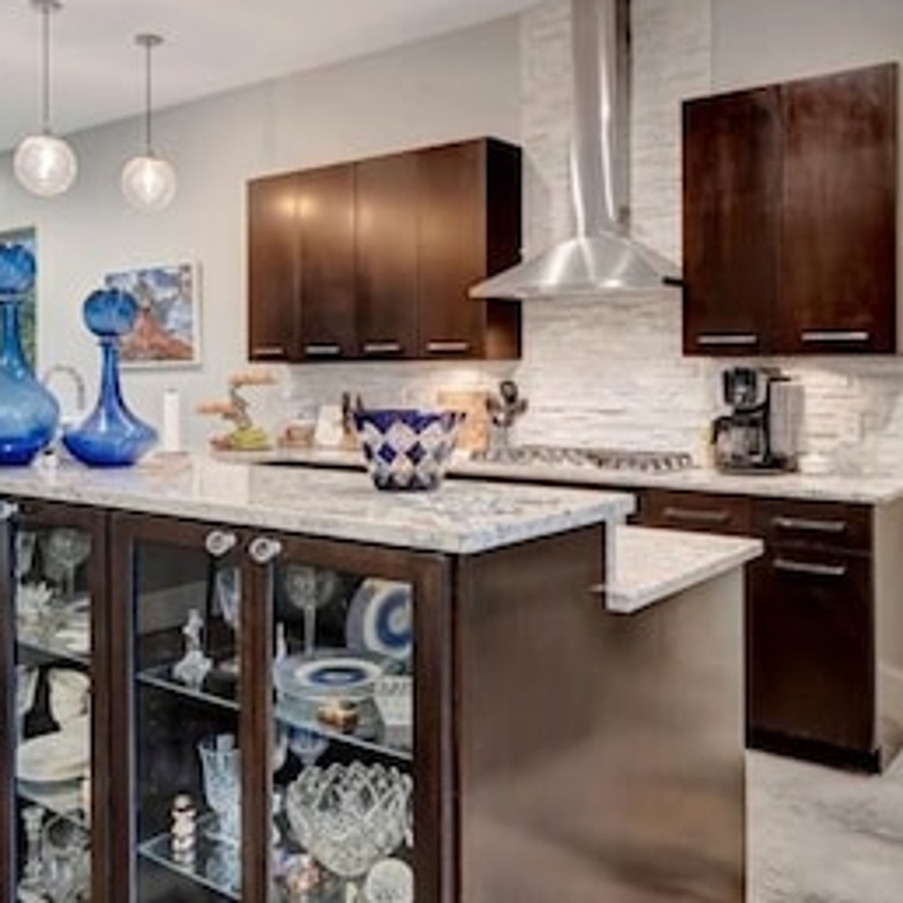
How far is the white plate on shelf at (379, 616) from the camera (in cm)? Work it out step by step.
Edges: (383, 580), (384, 658)
Actual size ≈ 12.9 cm
Size in the image = √((384 - 383)² + (658 - 580)²) = 78 px
Focal length ≈ 1030 px
Distance from the camera = focal length · actual size / size in the image = 1030 · 12.9 / 78 = 170.3 cm
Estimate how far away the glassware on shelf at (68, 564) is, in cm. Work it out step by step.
Edges: (66, 526), (66, 594)
Actual size ≈ 14.2 cm
Size in the image = 594 - 526 = 68 px
Distance from the camera = focal length · actual size / size in the image = 1030 · 14.2 / 68 = 215.1 cm
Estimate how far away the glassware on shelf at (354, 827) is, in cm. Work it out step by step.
Edges: (284, 812), (410, 812)
Actual size ≈ 20.3 cm
Size in the image = 410 - 284 = 126 px
Distance from the camera = focal length · actual size / size in the image = 1030 · 20.3 / 126 = 165.9 cm
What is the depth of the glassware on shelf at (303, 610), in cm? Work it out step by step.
Edges: (308, 563), (308, 658)
Actual size ≈ 15.7 cm
Size in the image = 658 - 563 = 95 px
Distance from the camera = focal length · actual size / size in the image = 1030 · 15.7 / 95 = 170.2 cm
